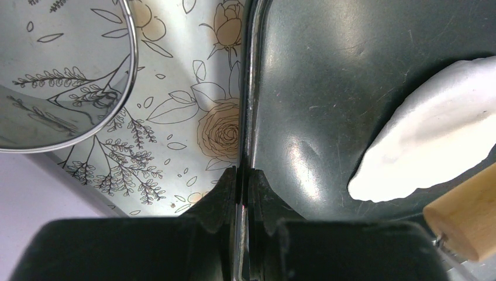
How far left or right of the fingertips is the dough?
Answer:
142 mm right
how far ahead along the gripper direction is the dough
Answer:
approximately 40 mm
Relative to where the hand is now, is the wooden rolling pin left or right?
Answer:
right
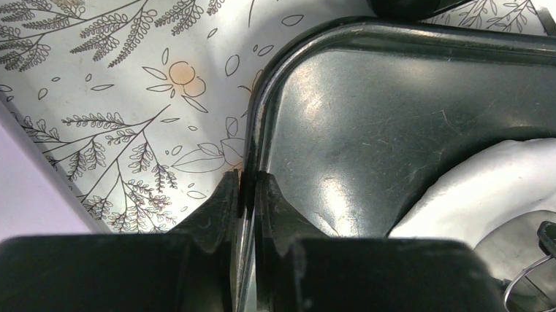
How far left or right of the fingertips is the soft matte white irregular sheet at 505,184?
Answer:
136 mm right
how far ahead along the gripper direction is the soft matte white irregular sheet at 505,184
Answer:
approximately 8 mm
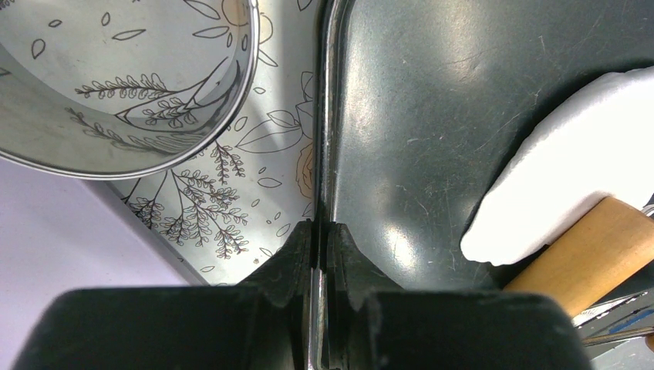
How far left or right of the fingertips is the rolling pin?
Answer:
166 mm right
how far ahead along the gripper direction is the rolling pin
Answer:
approximately 17 mm
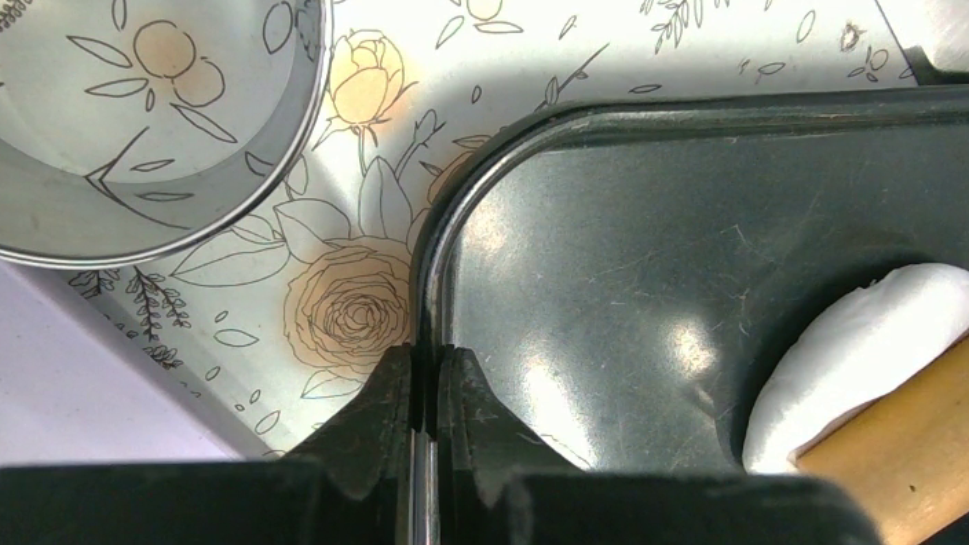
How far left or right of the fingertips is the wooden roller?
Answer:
155 mm right
